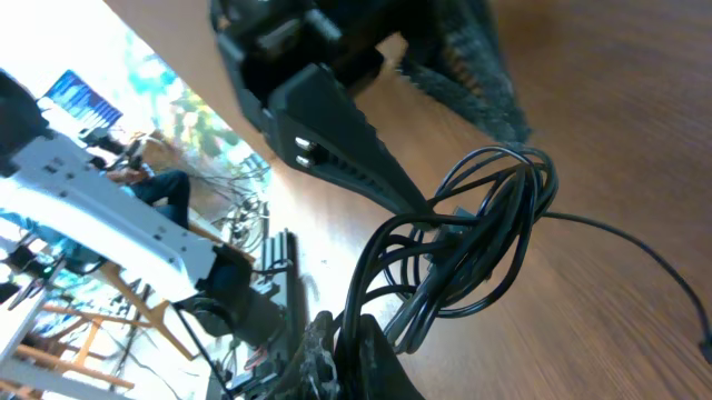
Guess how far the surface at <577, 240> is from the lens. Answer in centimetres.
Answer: Approximately 36.3 centimetres.
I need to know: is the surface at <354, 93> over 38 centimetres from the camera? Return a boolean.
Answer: False
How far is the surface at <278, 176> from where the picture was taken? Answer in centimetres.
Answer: 85.5 centimetres or so.
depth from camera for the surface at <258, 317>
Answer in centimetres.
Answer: The camera is 45.4 centimetres from the surface at <258, 317>.
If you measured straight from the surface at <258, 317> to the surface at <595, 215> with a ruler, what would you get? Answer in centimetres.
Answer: 40.1 centimetres
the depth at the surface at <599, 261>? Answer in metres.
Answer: 0.339 metres from the camera.
